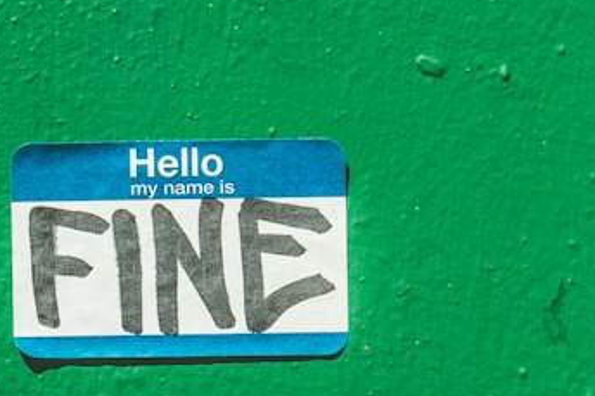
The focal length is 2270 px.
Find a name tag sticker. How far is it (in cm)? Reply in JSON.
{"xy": [179, 251], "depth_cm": 61.7}
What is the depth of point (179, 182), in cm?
61.7
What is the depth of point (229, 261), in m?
0.616
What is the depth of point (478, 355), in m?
0.614
